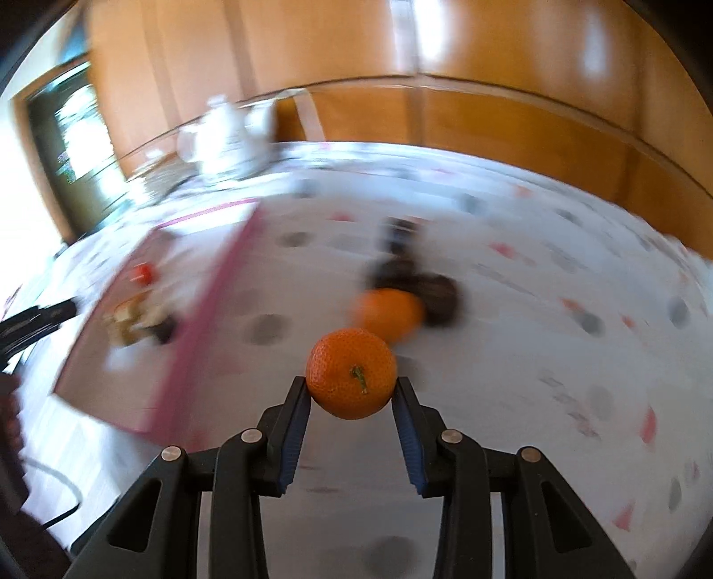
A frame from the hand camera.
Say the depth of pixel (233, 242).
Looks like 25.2 cm.

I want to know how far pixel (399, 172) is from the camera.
Estimated at 32.9 cm.

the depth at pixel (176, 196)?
Maybe 50.7 cm.

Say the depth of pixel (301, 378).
Around 11.2 cm.

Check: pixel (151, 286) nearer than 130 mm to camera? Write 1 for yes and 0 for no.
0

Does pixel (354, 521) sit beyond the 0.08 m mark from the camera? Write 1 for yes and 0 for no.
1

